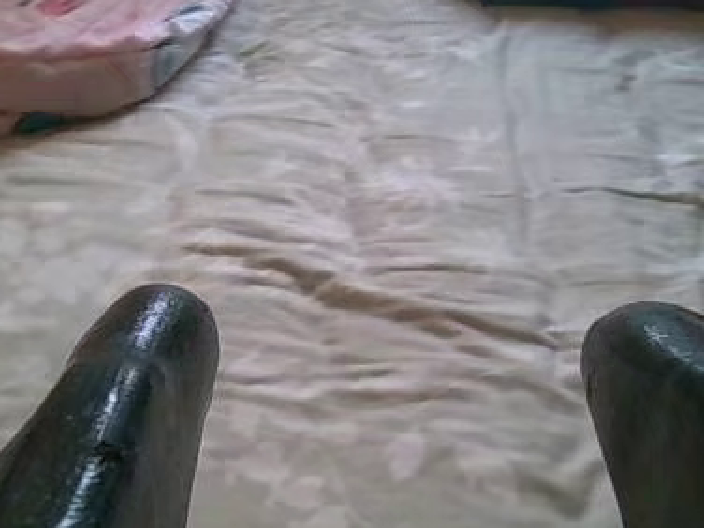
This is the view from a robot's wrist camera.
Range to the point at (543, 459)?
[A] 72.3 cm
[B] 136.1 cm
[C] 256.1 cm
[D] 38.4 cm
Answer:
D
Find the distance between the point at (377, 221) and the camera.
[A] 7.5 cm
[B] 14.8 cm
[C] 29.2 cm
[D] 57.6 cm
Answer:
D
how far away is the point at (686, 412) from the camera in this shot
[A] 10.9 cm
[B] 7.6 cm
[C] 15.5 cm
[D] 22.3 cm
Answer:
B
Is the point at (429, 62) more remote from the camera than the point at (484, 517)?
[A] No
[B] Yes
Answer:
B
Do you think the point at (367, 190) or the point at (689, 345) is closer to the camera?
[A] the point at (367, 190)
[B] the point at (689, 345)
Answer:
B
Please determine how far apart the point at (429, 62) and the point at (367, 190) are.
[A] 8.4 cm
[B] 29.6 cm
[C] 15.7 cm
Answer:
B
